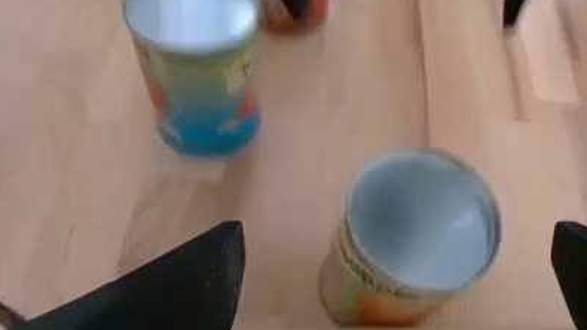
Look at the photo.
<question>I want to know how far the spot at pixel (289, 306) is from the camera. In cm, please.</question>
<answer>About 27.6 cm</answer>
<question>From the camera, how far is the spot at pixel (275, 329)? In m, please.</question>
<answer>About 0.270 m</answer>
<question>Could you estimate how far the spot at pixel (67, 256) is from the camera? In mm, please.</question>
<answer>About 285 mm</answer>
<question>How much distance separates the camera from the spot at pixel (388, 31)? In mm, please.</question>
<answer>About 398 mm</answer>
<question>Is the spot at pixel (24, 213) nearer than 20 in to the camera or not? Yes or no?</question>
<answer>Yes</answer>
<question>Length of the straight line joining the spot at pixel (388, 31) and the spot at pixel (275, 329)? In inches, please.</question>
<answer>About 10.1 in</answer>
